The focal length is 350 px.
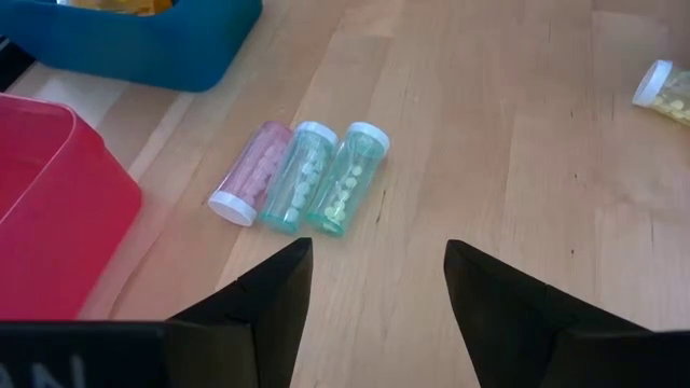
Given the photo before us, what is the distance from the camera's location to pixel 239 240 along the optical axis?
0.203m

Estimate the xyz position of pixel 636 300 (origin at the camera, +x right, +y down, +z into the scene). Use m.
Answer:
(0.142, 0.050, 0.169)

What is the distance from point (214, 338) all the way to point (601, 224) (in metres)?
0.211

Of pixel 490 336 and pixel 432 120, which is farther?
pixel 432 120

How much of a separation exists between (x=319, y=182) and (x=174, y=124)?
129 millimetres

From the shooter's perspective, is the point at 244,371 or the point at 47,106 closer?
the point at 244,371

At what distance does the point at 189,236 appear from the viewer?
0.207m

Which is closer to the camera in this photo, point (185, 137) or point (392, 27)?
point (185, 137)

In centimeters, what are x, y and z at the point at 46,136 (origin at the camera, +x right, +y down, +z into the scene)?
(-17.8, -3.6, 20.4)

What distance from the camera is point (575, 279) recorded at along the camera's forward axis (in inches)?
6.95

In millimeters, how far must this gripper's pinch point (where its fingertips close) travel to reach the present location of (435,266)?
87

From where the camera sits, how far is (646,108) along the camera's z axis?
222 mm

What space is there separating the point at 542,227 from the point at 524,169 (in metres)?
0.038

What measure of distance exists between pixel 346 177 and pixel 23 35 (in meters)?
0.266

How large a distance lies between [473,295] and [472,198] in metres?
0.127

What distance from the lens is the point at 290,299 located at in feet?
0.264

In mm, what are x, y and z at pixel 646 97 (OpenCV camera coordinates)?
(184, -62, 213)

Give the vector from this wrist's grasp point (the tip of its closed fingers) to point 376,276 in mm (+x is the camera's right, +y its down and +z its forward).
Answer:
(5, 23, 77)

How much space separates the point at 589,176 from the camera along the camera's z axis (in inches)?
7.99

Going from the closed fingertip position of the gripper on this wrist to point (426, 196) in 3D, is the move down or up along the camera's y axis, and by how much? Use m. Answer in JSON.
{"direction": "up", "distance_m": 0.020}

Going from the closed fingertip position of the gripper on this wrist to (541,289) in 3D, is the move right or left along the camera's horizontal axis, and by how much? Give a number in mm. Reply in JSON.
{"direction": "right", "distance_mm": 30}

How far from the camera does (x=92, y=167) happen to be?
6.84 inches

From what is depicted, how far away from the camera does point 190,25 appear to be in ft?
0.704

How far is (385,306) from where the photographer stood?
0.587ft

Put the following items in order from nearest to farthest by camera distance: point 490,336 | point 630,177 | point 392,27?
point 490,336 → point 630,177 → point 392,27

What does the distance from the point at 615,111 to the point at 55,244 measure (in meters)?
0.326

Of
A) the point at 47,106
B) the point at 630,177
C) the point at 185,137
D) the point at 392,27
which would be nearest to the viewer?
the point at 47,106
